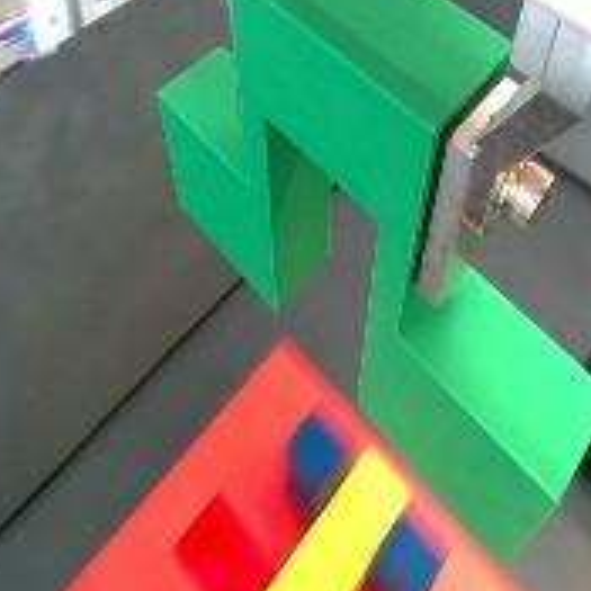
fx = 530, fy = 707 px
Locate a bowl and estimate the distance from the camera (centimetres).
Not in this picture
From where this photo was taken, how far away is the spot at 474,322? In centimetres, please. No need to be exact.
16 cm
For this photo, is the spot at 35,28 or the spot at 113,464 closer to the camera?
The spot at 113,464
